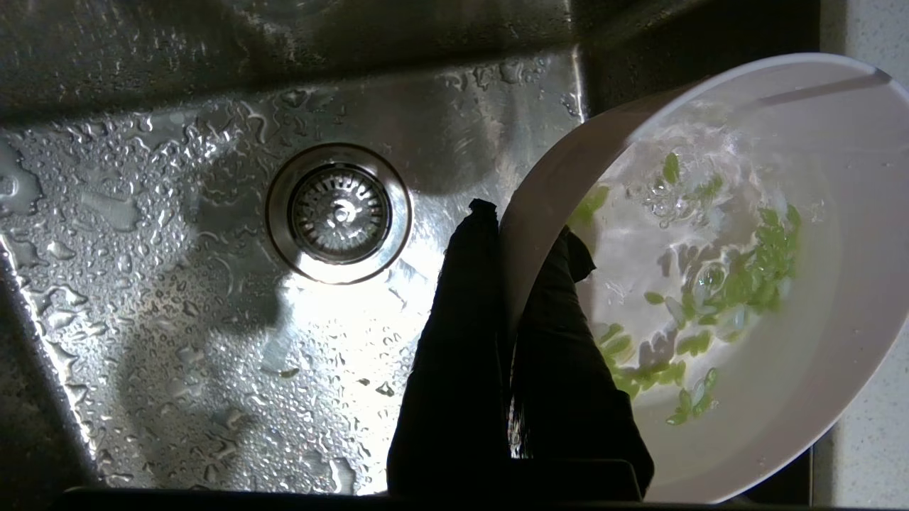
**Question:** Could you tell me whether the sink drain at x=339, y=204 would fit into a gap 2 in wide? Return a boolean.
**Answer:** false

